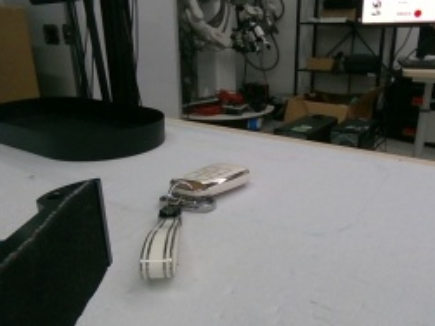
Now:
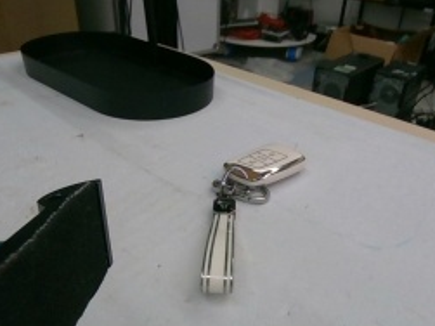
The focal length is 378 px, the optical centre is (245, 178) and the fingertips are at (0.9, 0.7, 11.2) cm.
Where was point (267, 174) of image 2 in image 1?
[213, 185]
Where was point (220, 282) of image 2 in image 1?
[159, 265]
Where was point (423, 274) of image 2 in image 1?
[365, 250]
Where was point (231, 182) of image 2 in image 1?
[177, 195]
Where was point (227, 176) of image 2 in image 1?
[173, 189]
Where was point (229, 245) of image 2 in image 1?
[170, 234]
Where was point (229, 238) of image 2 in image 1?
[171, 230]
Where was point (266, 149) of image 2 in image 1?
[211, 167]
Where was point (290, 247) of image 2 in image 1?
[235, 241]
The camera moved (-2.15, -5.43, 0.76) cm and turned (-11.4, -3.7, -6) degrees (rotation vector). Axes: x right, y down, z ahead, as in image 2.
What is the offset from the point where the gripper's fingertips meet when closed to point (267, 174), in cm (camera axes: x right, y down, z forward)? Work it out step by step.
Match in image 1: (213, 185)
Lens distortion: small
Corrected for the turn = (213, 185) rotated by (11.4, 3.7, 6) degrees = (241, 107)
Disparity in y = 107 - 174 = -67 px
Pixels from centre = 107 - 178 = -71 px
Depth = (focal length × move down - pixels from centre × move ahead) / disparity = (378 × (-5.43) - (-71) × 0.76) / (-67) = (-2052.54 - (-53.96)) / (-67) = -1998.58 / (-67) = 29.8 cm
Right of the camera = (x - centre x) × depth / focal length = (267 - 245) × 29.8 / 378 = 1.7 cm
Down from the camera = (y - centre y) × depth / focal length = (174 - 178) × 29.8 / 378 = -0.3 cm
Offset = (right, down, depth) - fingertips = (1.7, -0.3, 29.8) - (0.9, 0.7, 11.2) = (0.8, -1.0, 18.6) cm
Between the fingers? no
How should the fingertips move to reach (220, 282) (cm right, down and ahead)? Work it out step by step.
Match in image 1: (159, 265)
Lens distortion: small
Corrected for the turn = (159, 265) rotated by (11.4, 3.7, 6) degrees = (182, 180)
Disparity in y = 180 - 282 = -102 px
Pixels from centre = 180 - 178 = 2 px
Depth = (focal length × move down - pixels from centre × move ahead) / disparity = (378 × (-5.43) - 2 × 0.76) / (-102) = (-2052.54 - 1.52) / (-102) = -2054.06 / (-102) = 20.1 cm
Right of the camera = (x - centre x) × depth / focal length = (220 - 245) × 20.1 / 378 = -1.3 cm
Down from the camera = (y - centre y) × depth / focal length = (282 - 178) × 20.1 / 378 = 5.5 cm
Offset = (right, down, depth) - fingertips = (-1.3, 5.5, 20.1) - (0.9, 0.7, 11.2) = (-2.2, 4.8, 8.9) cm
Between the fingers? no
